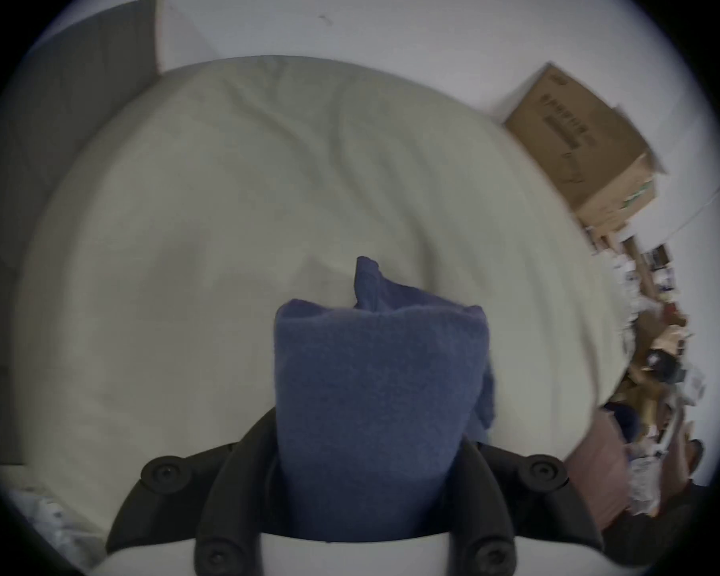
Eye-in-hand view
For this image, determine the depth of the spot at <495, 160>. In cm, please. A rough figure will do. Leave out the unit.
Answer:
48
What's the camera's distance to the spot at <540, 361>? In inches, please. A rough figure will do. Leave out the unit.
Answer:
10
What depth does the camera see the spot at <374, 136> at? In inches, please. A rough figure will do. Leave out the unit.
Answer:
13
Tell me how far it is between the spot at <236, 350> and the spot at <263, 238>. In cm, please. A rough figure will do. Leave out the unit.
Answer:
11
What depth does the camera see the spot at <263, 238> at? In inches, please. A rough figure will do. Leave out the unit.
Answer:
8
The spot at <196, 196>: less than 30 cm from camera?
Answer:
yep
